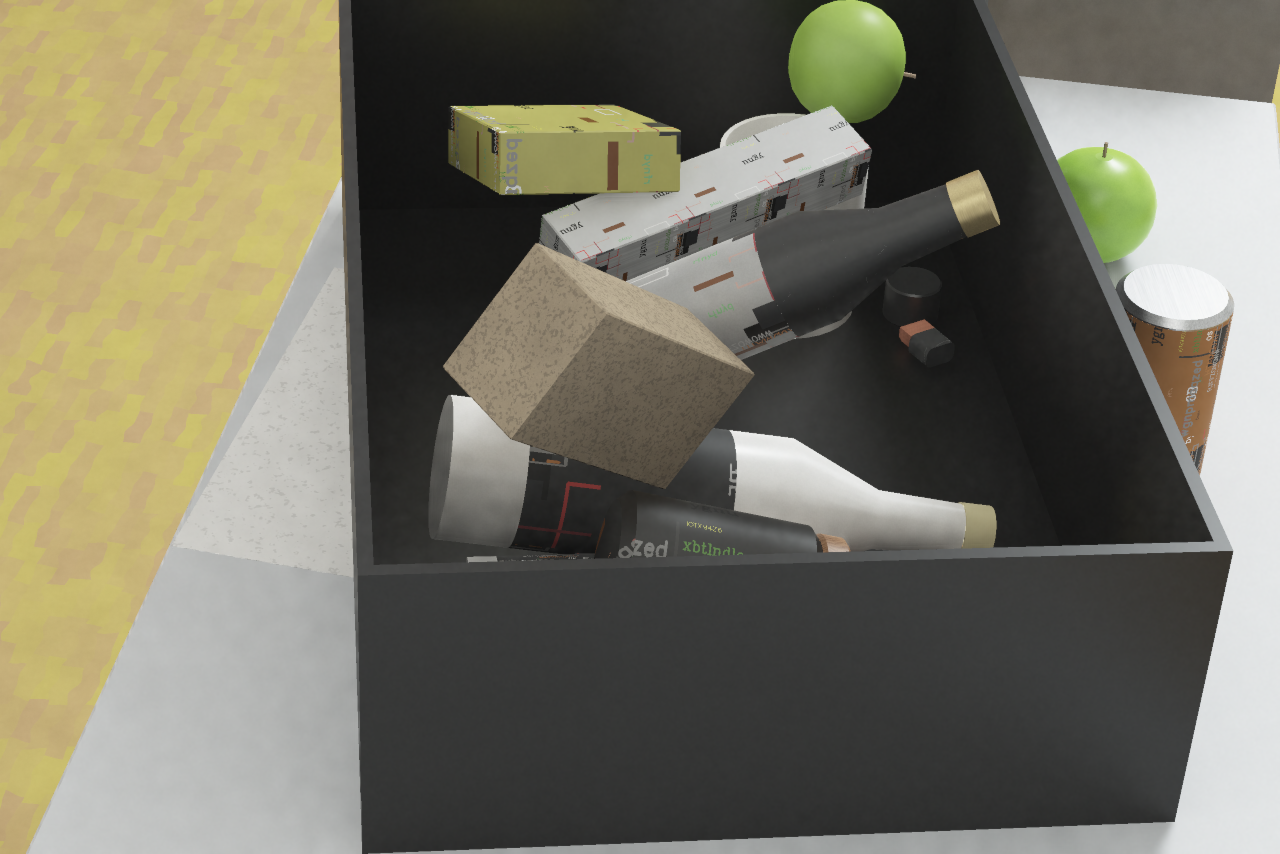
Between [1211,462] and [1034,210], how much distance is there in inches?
7.29

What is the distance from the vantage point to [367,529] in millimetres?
1243

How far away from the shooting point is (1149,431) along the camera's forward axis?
1361mm

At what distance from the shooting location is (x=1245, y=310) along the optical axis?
1748mm

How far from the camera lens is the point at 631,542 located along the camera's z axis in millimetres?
1319

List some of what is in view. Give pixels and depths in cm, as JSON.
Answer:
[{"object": "cylinder", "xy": [912, 296], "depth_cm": 169.2}, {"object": "box", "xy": [715, 197], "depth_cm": 156.1}]

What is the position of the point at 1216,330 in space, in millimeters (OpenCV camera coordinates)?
(318, -53, 1515)

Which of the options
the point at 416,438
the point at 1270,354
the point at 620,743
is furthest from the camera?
the point at 1270,354

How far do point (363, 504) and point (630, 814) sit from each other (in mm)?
202

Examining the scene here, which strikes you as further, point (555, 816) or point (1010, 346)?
point (1010, 346)

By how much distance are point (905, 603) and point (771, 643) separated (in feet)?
0.21

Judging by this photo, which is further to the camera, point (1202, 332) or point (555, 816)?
point (1202, 332)

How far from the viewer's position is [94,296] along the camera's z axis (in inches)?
123.63

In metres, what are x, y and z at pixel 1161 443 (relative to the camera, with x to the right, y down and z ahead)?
(0.255, 0.008, 1.341)

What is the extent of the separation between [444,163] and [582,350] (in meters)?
0.55

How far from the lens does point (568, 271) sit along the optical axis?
1.27 metres

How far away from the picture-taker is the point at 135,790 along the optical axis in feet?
4.40

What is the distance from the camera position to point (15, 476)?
285.5 centimetres
